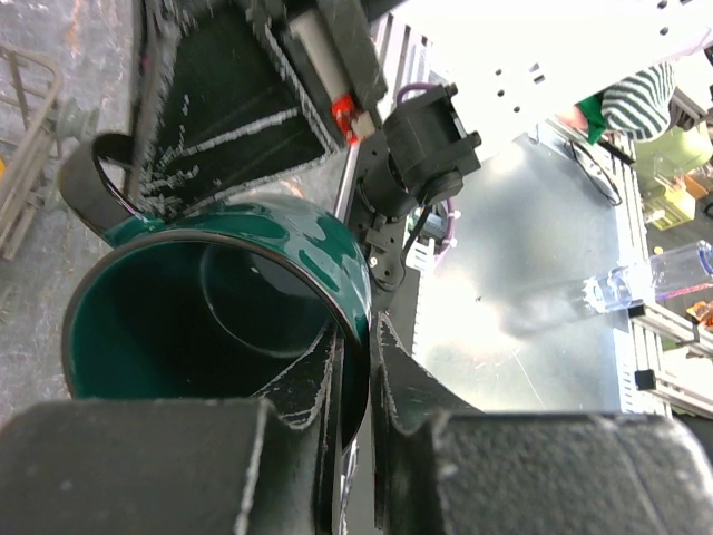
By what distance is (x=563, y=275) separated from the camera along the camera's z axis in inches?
24.64

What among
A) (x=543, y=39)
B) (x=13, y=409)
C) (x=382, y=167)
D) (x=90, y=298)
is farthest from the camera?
(x=382, y=167)

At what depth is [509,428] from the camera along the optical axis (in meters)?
0.03

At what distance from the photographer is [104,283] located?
0.429 ft

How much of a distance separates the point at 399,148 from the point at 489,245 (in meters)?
0.24

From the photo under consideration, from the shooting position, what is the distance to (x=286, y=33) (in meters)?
0.12

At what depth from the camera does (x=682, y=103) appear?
110.3 centimetres

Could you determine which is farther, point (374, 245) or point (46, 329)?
point (374, 245)

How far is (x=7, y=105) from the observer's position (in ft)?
1.10

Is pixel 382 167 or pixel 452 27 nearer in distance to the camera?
pixel 382 167

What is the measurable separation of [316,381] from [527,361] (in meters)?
0.50

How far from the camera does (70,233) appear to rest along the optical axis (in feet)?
1.08

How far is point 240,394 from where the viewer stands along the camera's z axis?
174mm

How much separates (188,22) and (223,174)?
0.174 feet

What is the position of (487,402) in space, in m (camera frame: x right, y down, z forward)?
(0.137, 0.148, 0.481)

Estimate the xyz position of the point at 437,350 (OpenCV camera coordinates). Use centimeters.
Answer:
(8.0, 8.7, 46.8)

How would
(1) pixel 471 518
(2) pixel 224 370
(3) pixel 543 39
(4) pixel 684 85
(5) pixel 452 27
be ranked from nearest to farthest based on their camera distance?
(1) pixel 471 518 < (2) pixel 224 370 < (3) pixel 543 39 < (5) pixel 452 27 < (4) pixel 684 85

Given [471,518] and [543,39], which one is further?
[543,39]

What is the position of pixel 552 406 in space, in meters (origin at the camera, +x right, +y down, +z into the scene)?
(0.231, 0.167, 0.529)

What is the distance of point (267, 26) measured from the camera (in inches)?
4.34

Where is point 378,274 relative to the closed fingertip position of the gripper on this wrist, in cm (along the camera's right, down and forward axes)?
(1.7, -1.3, 29.5)

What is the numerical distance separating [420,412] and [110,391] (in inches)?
5.50

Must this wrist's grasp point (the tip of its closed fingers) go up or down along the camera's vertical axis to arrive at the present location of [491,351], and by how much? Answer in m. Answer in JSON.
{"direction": "down", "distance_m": 0.078}

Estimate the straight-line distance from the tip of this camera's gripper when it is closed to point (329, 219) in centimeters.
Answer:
4.8

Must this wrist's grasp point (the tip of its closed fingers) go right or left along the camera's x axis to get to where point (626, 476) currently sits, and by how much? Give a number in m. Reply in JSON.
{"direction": "right", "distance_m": 0.021}

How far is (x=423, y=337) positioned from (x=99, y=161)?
0.38 meters

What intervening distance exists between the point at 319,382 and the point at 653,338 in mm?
764
